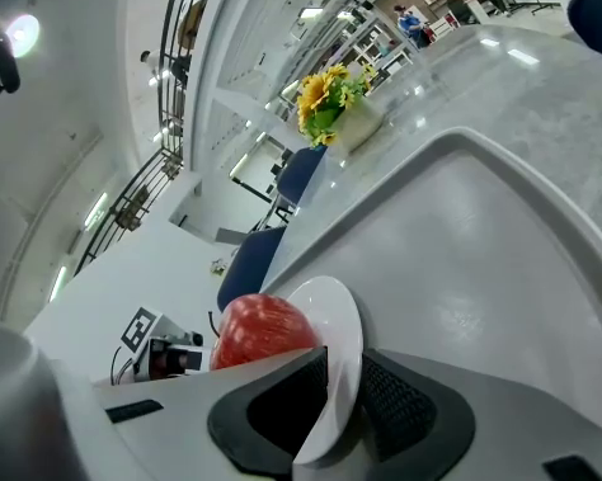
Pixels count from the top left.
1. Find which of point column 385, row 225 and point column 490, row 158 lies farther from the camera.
point column 385, row 225
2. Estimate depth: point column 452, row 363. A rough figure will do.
~58 mm
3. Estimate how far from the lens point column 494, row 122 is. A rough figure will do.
~99 mm
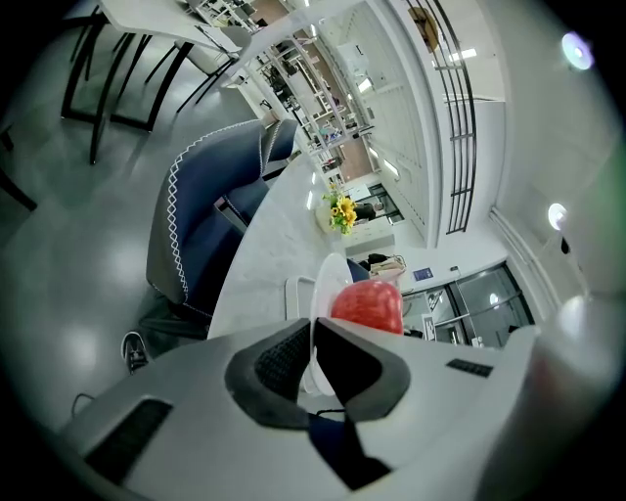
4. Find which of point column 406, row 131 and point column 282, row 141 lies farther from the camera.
point column 406, row 131
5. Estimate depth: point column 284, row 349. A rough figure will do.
~72 mm
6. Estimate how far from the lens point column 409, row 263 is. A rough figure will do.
~3501 mm
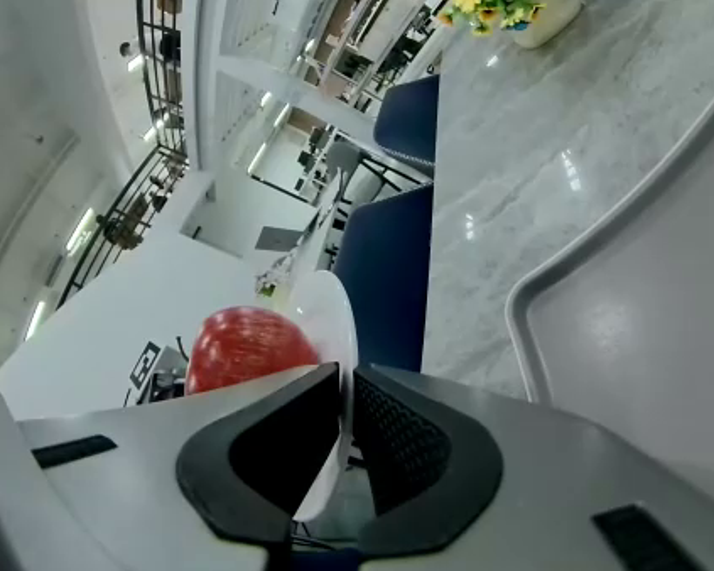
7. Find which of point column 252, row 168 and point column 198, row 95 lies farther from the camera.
point column 252, row 168
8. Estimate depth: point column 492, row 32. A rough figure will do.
~330 mm
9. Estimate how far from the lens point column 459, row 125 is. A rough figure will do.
~373 mm
